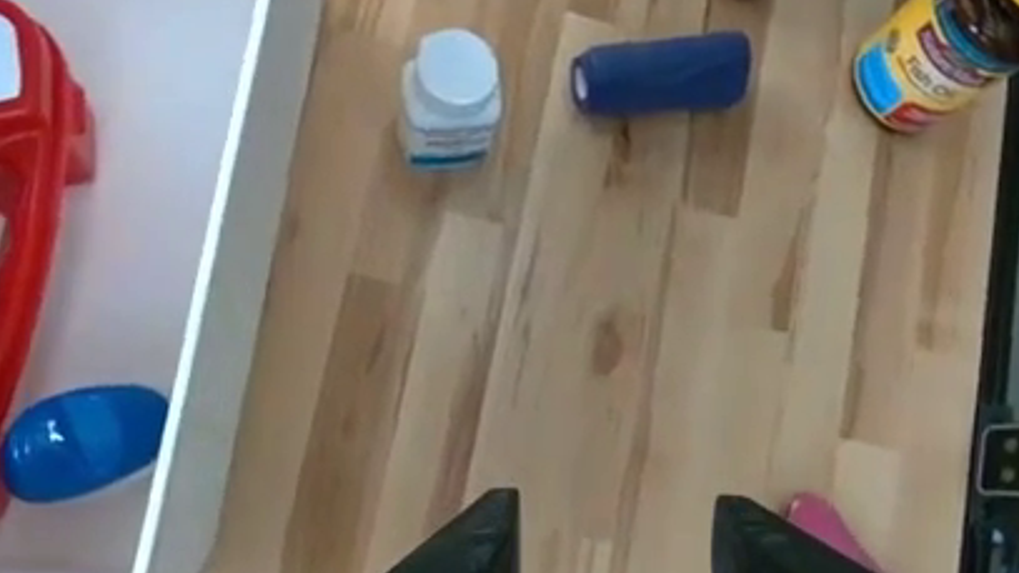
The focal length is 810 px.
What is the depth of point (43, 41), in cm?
35.0
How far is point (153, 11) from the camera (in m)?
0.43
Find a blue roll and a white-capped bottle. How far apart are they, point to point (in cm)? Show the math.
Blue roll: at (682, 73), depth ≈ 47.1 cm
White-capped bottle: at (454, 73), depth ≈ 38.8 cm
Difference in the image plane ≈ 12.7 cm
Depth difference = 47.1 - 38.8 = 8.3 cm
Total distance = √(difference in the image plane² + depth difference²) = √(12.7² + 8.3²) = 15.2 cm
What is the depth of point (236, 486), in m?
0.42
